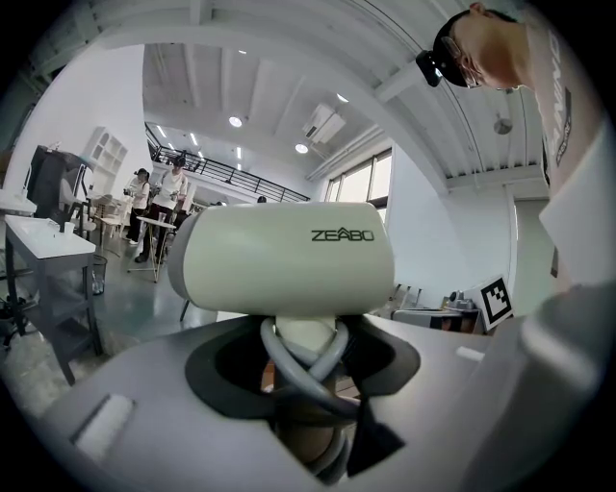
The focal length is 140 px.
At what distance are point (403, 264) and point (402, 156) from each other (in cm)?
263.5

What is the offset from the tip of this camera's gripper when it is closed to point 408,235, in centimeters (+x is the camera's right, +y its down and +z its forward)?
(197.6, -19.6, 232.0)

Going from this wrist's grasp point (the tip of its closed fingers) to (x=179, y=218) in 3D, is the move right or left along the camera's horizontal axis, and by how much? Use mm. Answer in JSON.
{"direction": "left", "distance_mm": 4750}

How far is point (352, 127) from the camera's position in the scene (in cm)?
421.8

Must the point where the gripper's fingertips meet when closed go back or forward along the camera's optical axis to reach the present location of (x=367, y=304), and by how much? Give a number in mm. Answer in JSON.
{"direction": "back", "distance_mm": 38}

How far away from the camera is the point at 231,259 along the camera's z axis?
0.066m

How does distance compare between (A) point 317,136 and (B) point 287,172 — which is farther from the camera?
(B) point 287,172

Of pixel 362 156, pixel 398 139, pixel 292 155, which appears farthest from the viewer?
pixel 292 155

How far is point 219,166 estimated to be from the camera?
5883 millimetres

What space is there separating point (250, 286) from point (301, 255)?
29 millimetres

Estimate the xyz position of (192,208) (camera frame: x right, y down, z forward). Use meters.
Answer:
(-5.130, -1.629, 5.619)

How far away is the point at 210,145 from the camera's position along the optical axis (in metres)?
5.733

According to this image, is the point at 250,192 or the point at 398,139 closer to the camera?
the point at 398,139

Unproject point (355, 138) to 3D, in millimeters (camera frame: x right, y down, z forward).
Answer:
(1711, -3526, 4115)

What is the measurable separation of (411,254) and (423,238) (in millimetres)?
356

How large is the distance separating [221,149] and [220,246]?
8.786 metres

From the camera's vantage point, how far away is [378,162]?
4.057 metres

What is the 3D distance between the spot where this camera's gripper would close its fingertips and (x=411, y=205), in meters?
3.298

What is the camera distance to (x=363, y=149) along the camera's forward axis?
4250 millimetres

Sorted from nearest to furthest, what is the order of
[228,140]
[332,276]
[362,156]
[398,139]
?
[332,276], [398,139], [362,156], [228,140]

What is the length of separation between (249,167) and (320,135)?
3.635 m

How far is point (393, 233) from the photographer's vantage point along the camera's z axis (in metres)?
2.756

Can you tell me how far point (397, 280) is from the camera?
239.7 centimetres

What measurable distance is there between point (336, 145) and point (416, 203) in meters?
4.609

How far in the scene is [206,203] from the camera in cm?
667.5

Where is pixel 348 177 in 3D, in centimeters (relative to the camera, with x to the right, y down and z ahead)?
(175.3, -263.3, 534.0)

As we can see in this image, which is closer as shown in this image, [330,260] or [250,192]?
[330,260]
